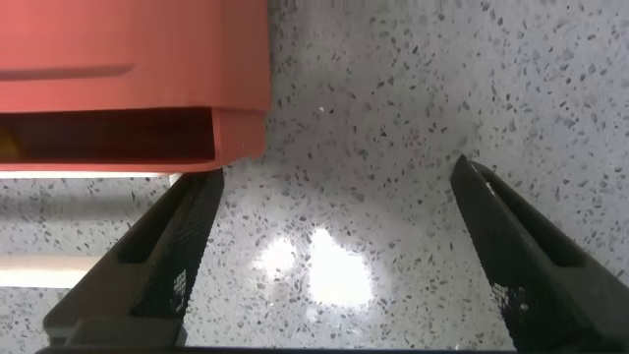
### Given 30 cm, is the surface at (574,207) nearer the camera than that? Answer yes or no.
yes

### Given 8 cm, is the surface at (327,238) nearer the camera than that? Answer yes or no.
no

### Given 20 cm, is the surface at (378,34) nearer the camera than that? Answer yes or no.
yes

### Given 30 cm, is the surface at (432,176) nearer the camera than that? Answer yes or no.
yes

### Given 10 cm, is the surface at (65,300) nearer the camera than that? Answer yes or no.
yes

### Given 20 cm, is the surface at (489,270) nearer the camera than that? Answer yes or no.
yes

